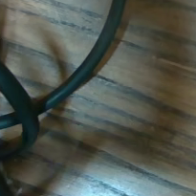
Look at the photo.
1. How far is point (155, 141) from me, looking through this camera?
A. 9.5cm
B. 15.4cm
A
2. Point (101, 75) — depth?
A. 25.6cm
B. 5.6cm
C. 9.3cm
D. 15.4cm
C
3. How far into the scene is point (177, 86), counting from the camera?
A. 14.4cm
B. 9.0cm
B
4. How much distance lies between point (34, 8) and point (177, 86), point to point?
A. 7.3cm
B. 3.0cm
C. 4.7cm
C
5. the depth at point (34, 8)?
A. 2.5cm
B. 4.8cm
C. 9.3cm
C
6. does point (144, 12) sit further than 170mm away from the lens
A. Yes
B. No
B
